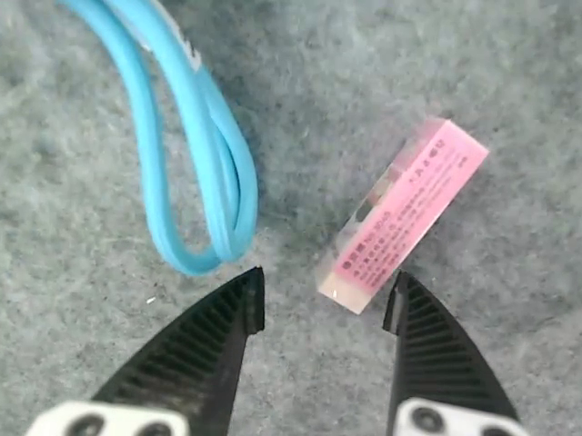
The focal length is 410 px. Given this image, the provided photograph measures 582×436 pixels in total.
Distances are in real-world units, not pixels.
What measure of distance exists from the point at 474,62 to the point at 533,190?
0.043m

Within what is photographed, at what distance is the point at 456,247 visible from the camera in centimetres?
13.2

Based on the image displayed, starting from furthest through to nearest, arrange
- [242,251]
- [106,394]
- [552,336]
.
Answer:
1. [552,336]
2. [242,251]
3. [106,394]

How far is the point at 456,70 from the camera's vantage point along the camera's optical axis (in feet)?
0.383

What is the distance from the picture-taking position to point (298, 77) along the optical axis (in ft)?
0.381

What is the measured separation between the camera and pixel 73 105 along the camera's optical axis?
0.384ft

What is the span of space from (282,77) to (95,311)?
0.097 meters

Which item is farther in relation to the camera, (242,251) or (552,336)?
(552,336)

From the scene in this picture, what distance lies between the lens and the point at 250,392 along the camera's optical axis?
0.484 ft

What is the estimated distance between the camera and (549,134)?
0.401ft

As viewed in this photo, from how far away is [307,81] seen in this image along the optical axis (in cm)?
11.7

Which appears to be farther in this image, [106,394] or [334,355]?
[334,355]

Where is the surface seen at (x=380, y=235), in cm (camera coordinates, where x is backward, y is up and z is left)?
(-11.5, -0.5, -2.2)

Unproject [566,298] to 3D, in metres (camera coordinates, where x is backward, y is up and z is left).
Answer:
(-0.137, -0.027, -0.089)

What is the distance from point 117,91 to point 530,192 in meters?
0.126

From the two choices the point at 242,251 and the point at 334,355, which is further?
the point at 334,355

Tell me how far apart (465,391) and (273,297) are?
6.9cm

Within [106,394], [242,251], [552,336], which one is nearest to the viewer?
[106,394]

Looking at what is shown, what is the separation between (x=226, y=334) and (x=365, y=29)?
0.292 ft

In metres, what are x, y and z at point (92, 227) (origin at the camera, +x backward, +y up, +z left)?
(-0.128, -0.003, 0.065)

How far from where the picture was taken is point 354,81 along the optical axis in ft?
0.384

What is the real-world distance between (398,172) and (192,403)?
0.077 metres

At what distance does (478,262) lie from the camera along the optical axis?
0.437 feet
